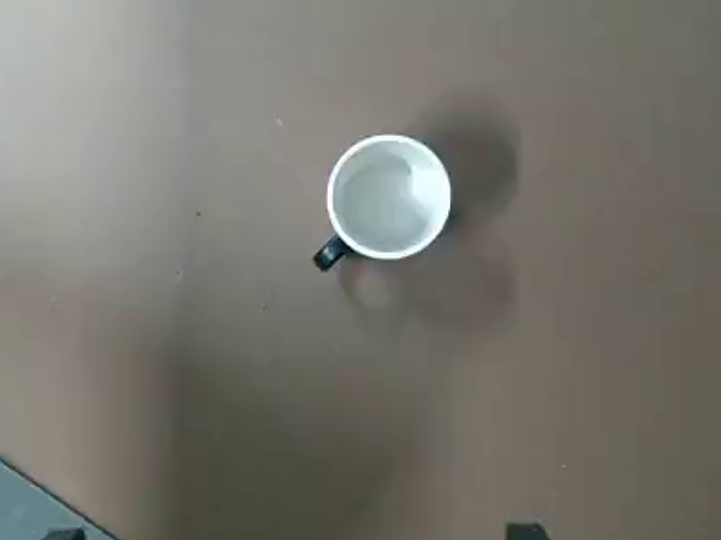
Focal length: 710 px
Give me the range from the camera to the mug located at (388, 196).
0.62 meters
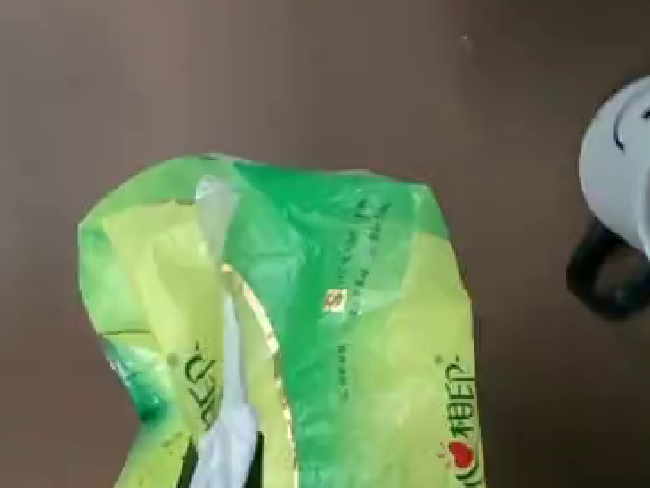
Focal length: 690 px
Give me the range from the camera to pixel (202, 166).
0.15 meters
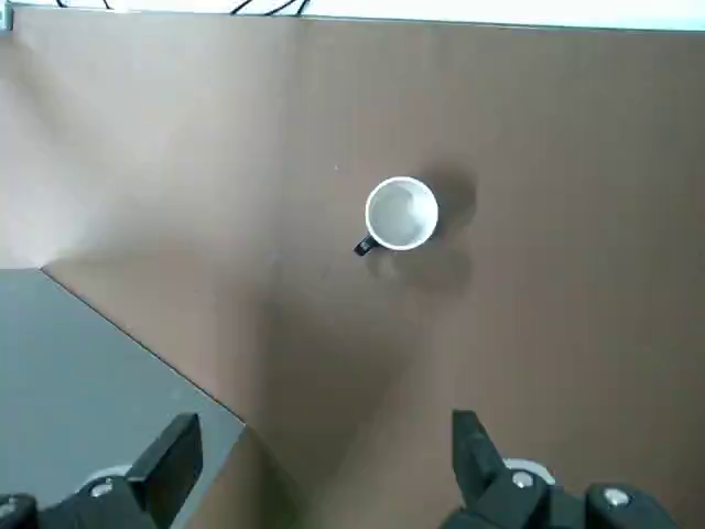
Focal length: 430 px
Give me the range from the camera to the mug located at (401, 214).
0.63 meters
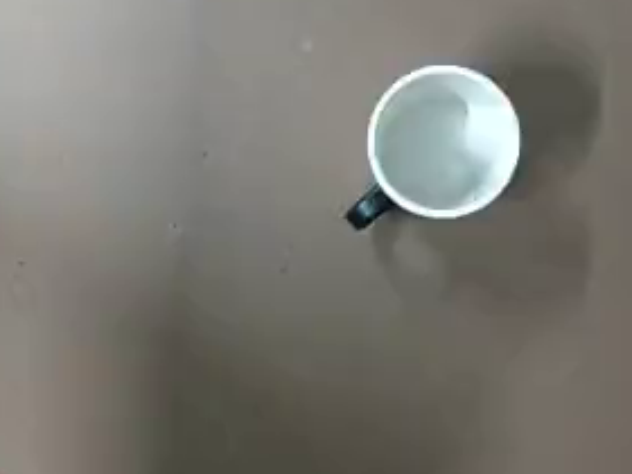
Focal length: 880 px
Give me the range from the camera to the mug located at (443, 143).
0.62 meters
